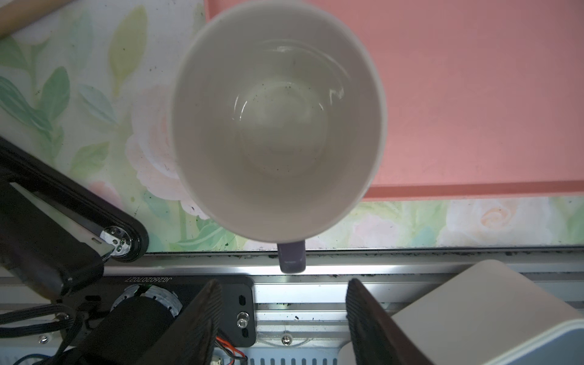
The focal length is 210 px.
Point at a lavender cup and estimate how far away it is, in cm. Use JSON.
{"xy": [277, 126], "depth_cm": 15.8}
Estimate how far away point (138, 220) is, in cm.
19.0
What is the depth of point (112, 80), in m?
0.165
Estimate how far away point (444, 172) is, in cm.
16.8
